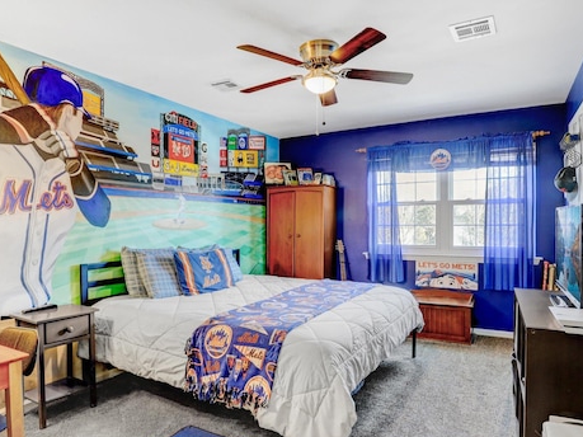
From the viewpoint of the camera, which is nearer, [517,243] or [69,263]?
[69,263]

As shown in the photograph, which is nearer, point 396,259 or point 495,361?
point 495,361

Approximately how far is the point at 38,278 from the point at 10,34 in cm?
173

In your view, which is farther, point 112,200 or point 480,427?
point 112,200

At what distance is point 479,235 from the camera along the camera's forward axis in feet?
15.4

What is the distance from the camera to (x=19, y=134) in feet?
9.83

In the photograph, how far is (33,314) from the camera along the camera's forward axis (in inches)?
108

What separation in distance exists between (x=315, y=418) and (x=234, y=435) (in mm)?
701

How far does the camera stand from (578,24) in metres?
2.56

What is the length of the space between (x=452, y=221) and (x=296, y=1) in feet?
11.3

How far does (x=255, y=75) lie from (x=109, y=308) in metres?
2.29

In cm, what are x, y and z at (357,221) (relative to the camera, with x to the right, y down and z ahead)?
(92, 5, 544)

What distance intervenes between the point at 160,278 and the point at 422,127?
3.60 metres

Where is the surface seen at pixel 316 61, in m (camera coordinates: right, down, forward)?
(0.17, -1.06, 2.70)

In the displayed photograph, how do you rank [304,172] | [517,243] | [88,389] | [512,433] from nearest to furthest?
[512,433] → [88,389] → [517,243] → [304,172]

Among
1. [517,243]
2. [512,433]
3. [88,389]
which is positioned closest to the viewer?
[512,433]

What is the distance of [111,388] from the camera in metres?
3.20

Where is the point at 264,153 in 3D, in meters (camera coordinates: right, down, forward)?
(-0.38, -0.93, 5.67)

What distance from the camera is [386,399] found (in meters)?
2.93

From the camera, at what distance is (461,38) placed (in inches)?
108

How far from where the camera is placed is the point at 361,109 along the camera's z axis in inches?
178

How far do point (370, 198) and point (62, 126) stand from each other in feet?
11.6

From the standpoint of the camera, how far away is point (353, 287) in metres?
3.77
